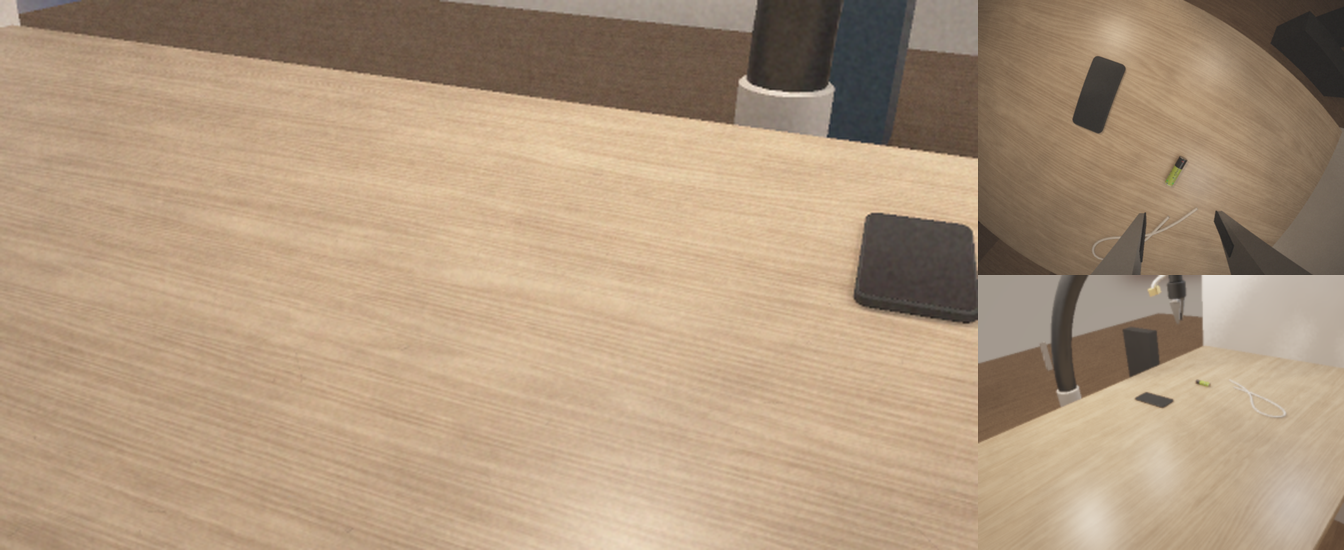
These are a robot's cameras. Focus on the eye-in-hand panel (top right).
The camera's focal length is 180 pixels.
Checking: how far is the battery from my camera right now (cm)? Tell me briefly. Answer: The estimated depth of the battery from the camera is 35.9 centimeters.
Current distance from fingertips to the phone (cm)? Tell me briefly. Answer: The separation between the fingertips and the phone measures 29.0 centimeters.
